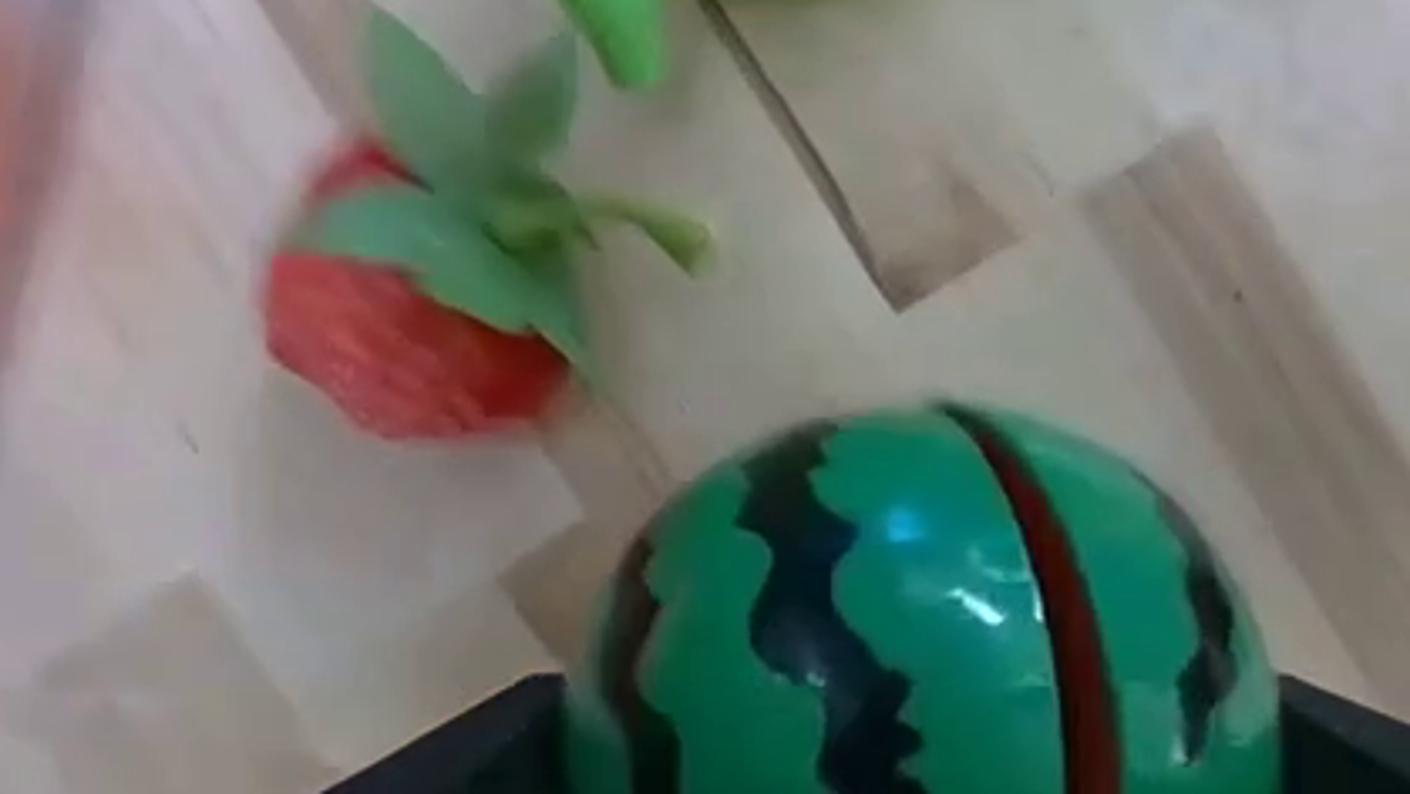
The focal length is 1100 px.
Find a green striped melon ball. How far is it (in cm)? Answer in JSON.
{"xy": [920, 758], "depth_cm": 7.9}
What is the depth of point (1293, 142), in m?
0.131
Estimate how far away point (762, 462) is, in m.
0.094
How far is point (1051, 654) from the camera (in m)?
0.081
